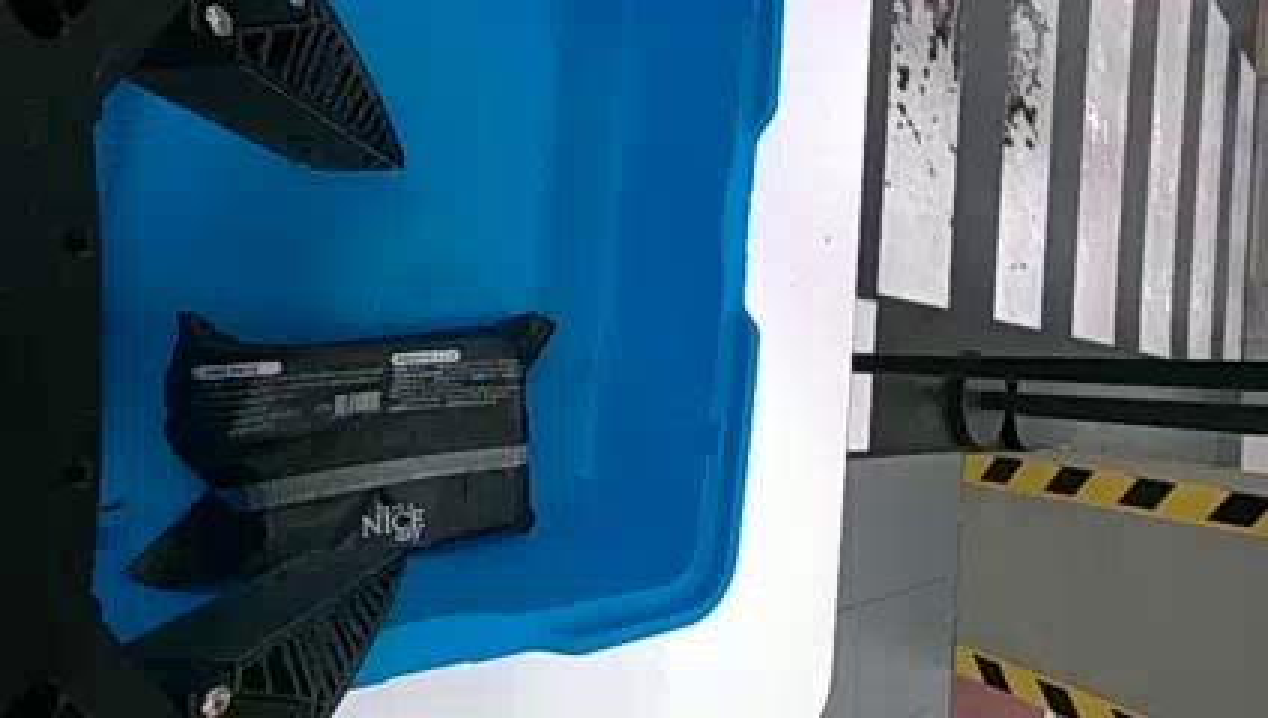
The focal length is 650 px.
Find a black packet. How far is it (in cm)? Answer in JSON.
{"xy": [354, 441], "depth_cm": 20.7}
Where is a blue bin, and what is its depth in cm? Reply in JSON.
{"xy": [584, 109], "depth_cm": 29.0}
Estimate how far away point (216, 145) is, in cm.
20.1
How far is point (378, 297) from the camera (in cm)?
23.4
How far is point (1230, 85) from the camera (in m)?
4.258
